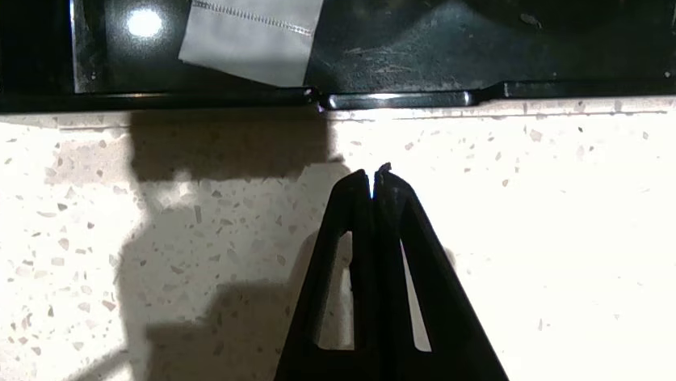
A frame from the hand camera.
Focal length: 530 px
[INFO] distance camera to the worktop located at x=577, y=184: 0.187 m
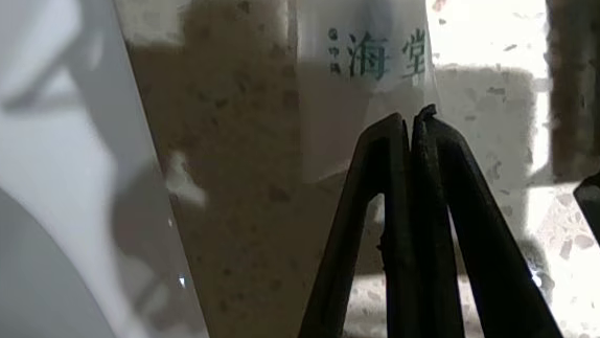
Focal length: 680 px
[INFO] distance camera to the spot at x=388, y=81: 0.134 m
